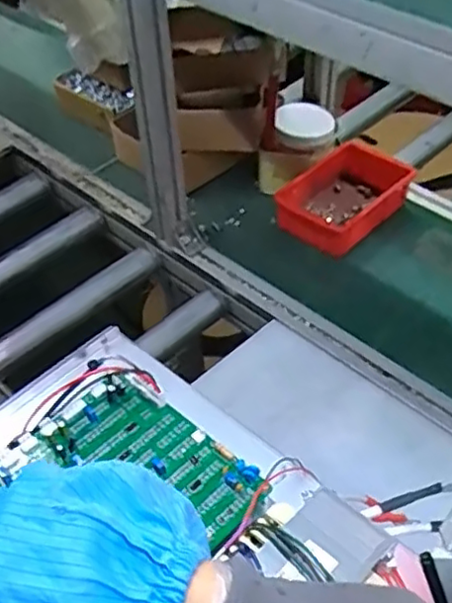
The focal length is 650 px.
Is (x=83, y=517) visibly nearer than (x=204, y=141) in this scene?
Yes

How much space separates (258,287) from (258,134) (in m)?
0.24

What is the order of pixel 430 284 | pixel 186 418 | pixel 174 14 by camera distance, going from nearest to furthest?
pixel 186 418
pixel 430 284
pixel 174 14

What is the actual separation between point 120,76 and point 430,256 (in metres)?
0.62

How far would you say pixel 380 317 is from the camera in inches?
34.73

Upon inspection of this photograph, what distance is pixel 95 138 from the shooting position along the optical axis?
1.21 metres

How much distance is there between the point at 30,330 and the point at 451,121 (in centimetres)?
82.5

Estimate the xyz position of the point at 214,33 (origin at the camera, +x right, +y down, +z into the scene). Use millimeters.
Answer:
(-19, -402, 1093)

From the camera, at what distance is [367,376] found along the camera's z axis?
2.699 feet

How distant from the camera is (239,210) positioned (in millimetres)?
1071

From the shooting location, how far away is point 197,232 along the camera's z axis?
103.0 cm

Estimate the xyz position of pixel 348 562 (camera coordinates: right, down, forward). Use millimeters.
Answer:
(66, 140, 330)

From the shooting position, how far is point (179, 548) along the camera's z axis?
0.27 metres

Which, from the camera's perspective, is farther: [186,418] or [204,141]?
[204,141]

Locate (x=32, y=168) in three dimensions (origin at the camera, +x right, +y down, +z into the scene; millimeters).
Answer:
(-339, -224, 1195)

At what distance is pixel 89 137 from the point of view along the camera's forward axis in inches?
47.84

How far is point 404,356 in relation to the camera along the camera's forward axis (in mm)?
873

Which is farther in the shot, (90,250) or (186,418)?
(90,250)

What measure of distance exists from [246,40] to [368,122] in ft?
0.95

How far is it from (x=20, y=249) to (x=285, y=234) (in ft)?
1.37

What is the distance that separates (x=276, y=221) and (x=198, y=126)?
0.18 meters

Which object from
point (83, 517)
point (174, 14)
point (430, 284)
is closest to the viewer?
point (83, 517)

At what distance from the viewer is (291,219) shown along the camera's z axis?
1032 mm
